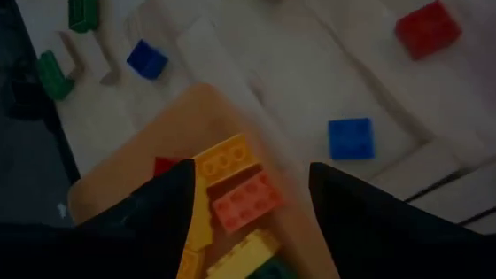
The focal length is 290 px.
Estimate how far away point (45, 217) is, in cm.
37.9
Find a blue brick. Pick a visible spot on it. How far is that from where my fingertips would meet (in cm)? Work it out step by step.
Where the fingertips would meet: at (256, 169), depth ≈ 10.9 cm
Blue brick: at (350, 137), depth ≈ 22.9 cm
Ahead = object depth - fingertip depth = 22.9 - 10.9 = 12.0 cm
Right of the fingertips ≈ 8.6 cm
Down from the fingertips ≈ -0.5 cm
Total distance = √(ahead² + right² + down²) = √(12.0² + 8.6² + (-0.5)²) = 14.8 cm
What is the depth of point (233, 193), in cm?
25.6
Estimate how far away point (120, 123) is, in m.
0.349
